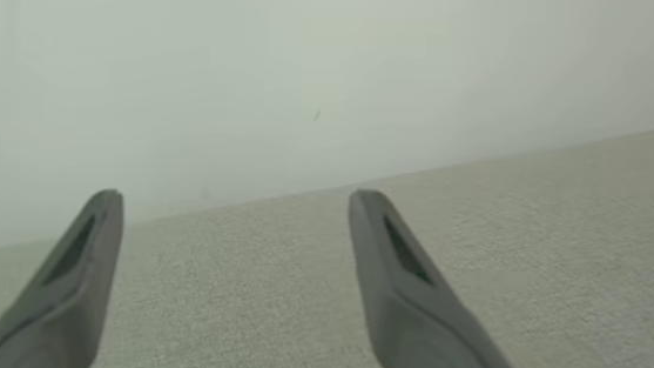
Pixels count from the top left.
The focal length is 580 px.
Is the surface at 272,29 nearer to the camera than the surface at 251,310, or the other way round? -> surface at 251,310
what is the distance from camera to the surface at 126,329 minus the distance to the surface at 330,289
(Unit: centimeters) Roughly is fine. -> -4
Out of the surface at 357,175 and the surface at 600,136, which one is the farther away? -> surface at 600,136
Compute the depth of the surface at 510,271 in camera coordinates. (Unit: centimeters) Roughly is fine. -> 35
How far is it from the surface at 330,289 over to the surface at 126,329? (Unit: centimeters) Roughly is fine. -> 11
